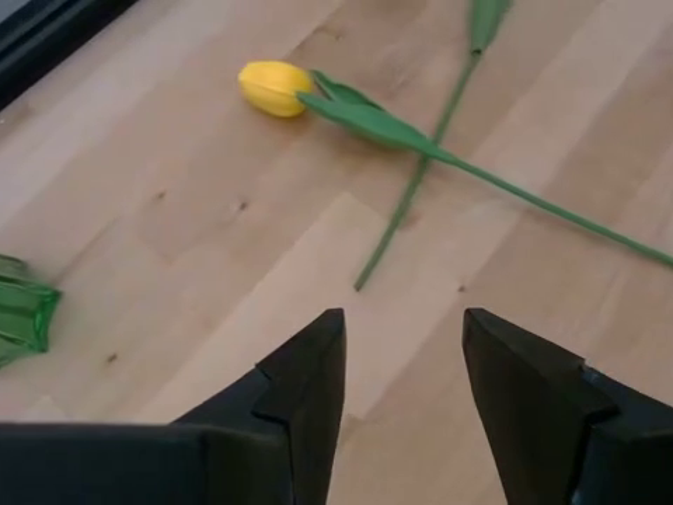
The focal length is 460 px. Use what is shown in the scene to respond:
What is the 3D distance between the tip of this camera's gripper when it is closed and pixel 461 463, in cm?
15.9

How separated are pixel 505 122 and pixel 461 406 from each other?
179 mm

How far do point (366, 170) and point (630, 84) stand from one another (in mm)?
191

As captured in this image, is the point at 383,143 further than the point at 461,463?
Yes

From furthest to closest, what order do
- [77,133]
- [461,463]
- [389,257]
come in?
[77,133] → [389,257] → [461,463]

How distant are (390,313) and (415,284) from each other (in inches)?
0.89

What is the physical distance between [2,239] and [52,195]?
0.122 ft

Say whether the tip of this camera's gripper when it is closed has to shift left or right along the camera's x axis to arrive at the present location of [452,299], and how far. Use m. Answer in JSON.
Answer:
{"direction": "right", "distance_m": 0.050}

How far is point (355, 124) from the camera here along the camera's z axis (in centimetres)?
26.4

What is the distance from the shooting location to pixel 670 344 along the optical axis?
0.798 ft

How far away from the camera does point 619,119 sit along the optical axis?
0.29 meters

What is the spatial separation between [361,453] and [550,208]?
0.18 meters

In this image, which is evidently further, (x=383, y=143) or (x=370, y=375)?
(x=383, y=143)

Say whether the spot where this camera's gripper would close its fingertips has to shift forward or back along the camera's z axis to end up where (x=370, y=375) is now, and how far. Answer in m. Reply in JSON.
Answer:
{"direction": "forward", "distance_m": 0.137}

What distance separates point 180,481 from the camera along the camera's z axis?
3.6 cm

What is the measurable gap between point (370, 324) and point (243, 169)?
4.88 inches

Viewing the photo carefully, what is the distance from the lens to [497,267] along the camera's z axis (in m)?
0.26

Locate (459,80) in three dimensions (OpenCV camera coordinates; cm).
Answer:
(8.2, -11.5, 30.0)

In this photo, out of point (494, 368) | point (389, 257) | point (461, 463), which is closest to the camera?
point (494, 368)

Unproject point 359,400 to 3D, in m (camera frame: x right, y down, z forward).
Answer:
(0.013, 0.079, 0.242)

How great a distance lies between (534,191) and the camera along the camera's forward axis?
0.901 ft

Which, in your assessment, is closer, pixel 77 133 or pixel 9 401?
pixel 9 401

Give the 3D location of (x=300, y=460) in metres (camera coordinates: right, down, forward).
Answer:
(-0.005, 0.030, 0.065)

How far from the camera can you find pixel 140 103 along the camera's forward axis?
11.89 inches

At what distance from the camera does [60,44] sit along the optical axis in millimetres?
309

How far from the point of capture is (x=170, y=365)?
0.826ft

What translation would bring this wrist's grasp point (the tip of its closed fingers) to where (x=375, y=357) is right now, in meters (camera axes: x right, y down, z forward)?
(0.005, 0.037, 0.140)
